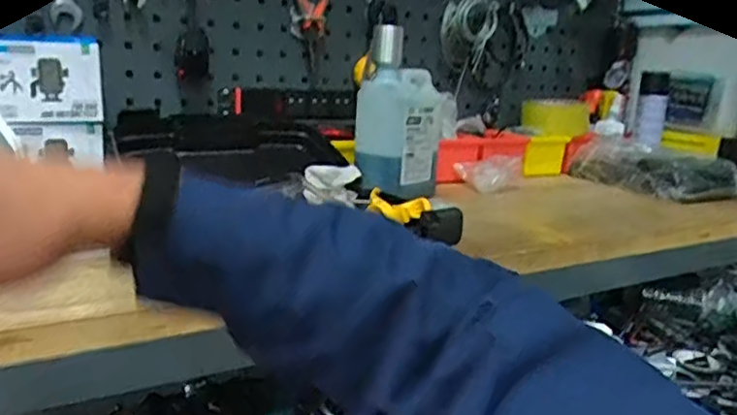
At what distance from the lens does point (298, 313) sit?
342 millimetres

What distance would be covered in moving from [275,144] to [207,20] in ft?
0.660

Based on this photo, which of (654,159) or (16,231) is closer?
(16,231)

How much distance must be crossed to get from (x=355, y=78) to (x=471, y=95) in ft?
0.790

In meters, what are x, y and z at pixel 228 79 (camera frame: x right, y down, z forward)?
(-0.202, -0.184, 0.936)

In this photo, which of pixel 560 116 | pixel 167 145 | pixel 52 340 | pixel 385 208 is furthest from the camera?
pixel 560 116

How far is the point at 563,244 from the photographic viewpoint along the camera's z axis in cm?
72.7

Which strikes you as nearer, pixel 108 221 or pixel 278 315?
pixel 108 221

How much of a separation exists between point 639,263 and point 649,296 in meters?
0.075

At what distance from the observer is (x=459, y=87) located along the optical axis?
1116 millimetres

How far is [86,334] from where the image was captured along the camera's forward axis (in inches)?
17.94

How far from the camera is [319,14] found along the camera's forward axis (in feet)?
3.170

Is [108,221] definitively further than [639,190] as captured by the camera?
No

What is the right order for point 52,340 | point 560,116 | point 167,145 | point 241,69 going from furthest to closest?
1. point 560,116
2. point 241,69
3. point 167,145
4. point 52,340

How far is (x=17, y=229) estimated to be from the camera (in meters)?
0.281

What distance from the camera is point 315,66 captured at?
0.996 meters

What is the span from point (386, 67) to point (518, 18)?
0.435m

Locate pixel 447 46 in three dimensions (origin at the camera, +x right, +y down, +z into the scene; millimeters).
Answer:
(131, -267, 1074)

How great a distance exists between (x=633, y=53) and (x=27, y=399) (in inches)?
48.77

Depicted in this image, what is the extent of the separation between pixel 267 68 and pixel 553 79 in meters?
0.574

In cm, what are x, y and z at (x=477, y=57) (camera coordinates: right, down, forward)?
(18.4, -25.2, 109.3)

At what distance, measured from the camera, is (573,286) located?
0.879m

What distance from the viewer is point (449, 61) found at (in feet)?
3.581
